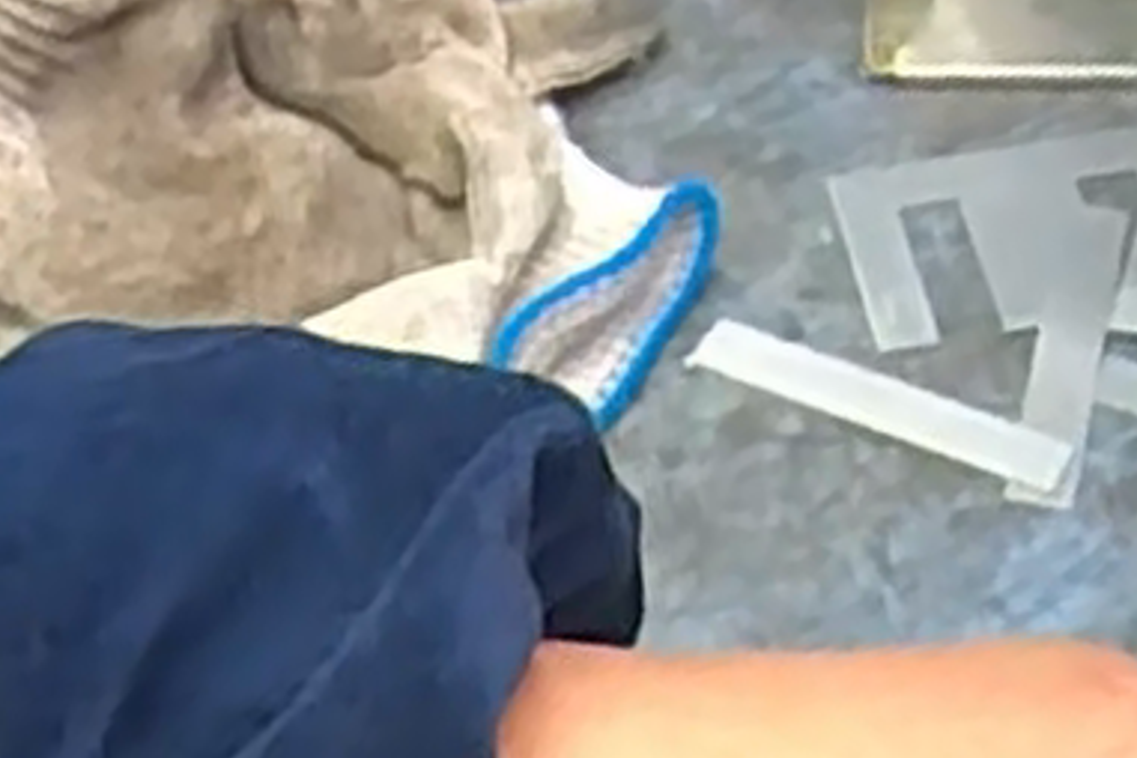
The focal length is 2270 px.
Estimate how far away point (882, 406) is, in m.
0.38
